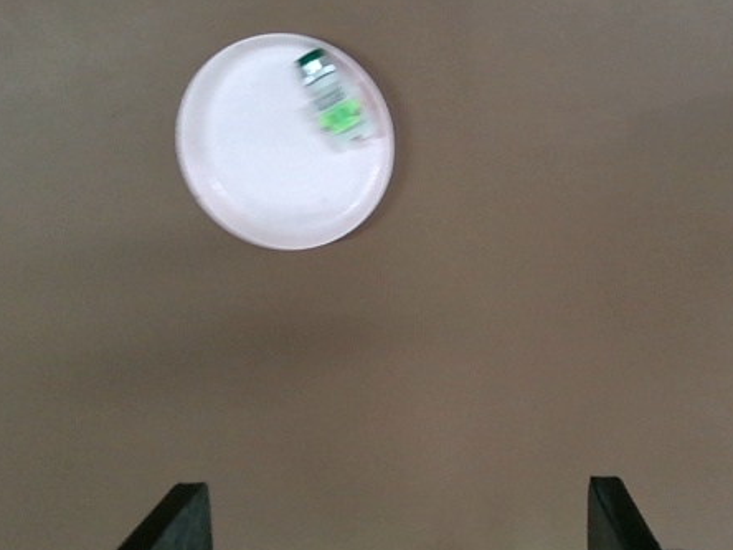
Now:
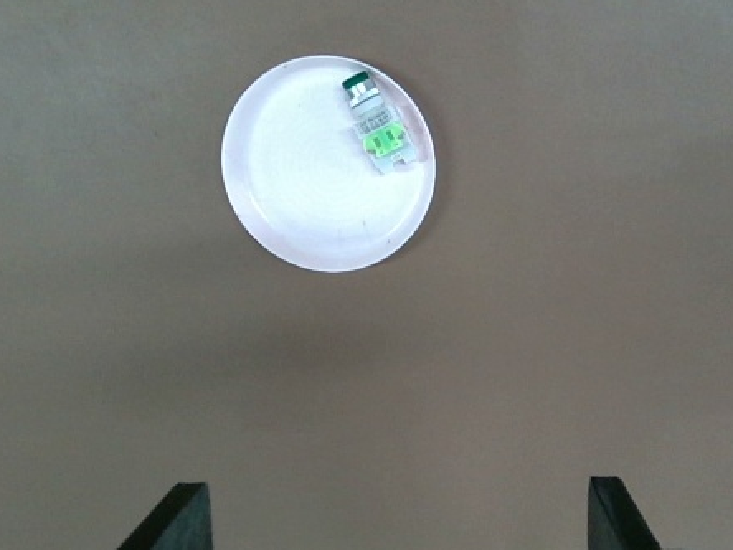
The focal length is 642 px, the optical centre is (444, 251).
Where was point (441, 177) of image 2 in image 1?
[398, 153]
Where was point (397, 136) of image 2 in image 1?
[353, 112]
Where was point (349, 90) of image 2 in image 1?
[304, 67]
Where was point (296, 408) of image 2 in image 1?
[264, 386]
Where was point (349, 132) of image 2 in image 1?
[305, 110]
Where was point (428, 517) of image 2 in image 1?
[399, 488]
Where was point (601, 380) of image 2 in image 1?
[563, 348]
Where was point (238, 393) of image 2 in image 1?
[206, 374]
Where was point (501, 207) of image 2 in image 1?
[459, 180]
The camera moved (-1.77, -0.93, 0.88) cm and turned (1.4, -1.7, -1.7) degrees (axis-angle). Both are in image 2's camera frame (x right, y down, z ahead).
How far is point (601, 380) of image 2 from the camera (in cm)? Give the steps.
Same point in image 1: (563, 348)
Lens distortion: small
With the camera's turn undone = (563, 348) rotated by (-1.4, 1.7, 1.7) degrees = (580, 369)
Shift in x = 580 - 601 = -21 px
Pixels from centre = 580 - 444 = 136 px
Depth = (focal length × move right - pixels from centre × move ahead) / shift = (642 × (-1.77) - 136 × 0.88) / (-21) = (-1136.34 - 119.68) / (-21) = -1256.02 / (-21) = 59.8 cm
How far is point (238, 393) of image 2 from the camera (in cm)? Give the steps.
Same point in image 1: (206, 374)
Lens distortion: small
With the camera's turn undone = (206, 374) rotated by (-1.4, 1.7, 1.7) degrees = (223, 382)
Shift in x = 223 - 238 = -15 px
Pixels from centre = 223 - 444 = -221 px
Depth = (focal length × move right - pixels from centre × move ahead) / shift = (642 × (-1.77) - (-221) × 0.88) / (-15) = (-1136.34 - (-194.48)) / (-15) = -941.86 / (-15) = 62.8 cm
